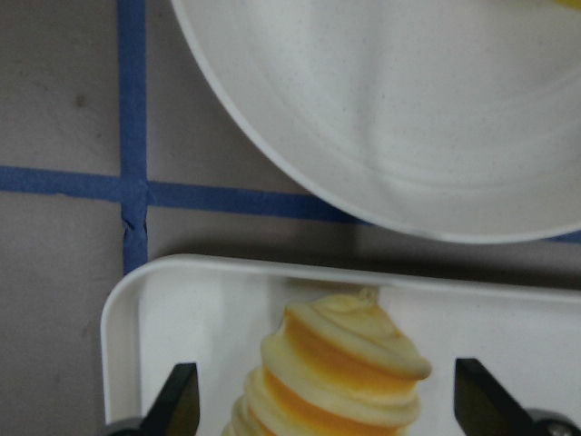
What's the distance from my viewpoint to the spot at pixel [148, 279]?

~166 millimeters

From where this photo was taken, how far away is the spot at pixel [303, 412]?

~139 millimeters

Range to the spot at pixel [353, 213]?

~131 millimeters

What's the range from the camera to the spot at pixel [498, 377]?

~178 millimeters

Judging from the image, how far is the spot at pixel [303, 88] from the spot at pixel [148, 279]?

~94 millimeters

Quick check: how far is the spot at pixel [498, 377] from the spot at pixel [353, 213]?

~108 millimeters

